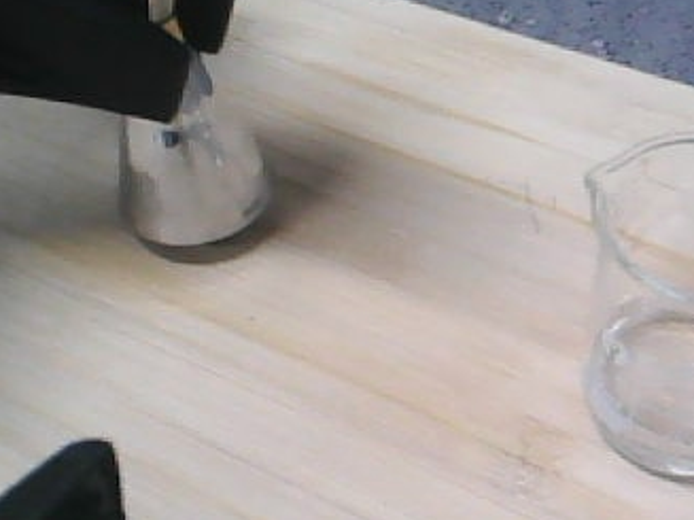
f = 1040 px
what is distance of the point at x=119, y=88 to the camera
Tell me briefly.
Answer:
23.6 centimetres or so.
Tell me how far into the scene the point at x=499, y=514 sits, measured from the camera. Tell me briefly.
Answer:
21.8 centimetres, roughly.
Give me the range from the camera to the point at x=429, y=164. Tell me briefly.
Answer:
Roughly 29.6 centimetres from the viewpoint.
Farther one, the point at x=586, y=113 or the point at x=7, y=421? Answer in a sentence.
Answer:
The point at x=586, y=113 sits farther back.
How far away from the viewer does the point at x=79, y=423 sit? Tell me briefly.
Answer:
Roughly 24.4 centimetres from the viewpoint.
Tell me the distance from the viewpoint to the point at x=164, y=147. Tell me briefly.
Answer:
About 25.4 centimetres from the camera.
How much is the distance from the point at x=164, y=147 to the point at x=499, y=514? Tell me briefly.
Answer:
11.5 centimetres or so.
Now find how far the point at x=119, y=88 is from the point at x=79, y=423. Tell me briefly.
Answer:
Best guess: 7.5 centimetres.
